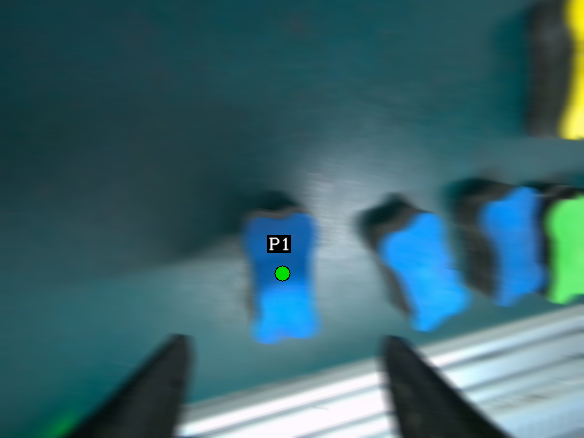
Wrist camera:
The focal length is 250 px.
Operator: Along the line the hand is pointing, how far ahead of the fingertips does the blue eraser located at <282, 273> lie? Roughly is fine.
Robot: In the gripper's forward direction, the gap from the tips to the blue eraser located at <282, 273> measures 0.04 metres.
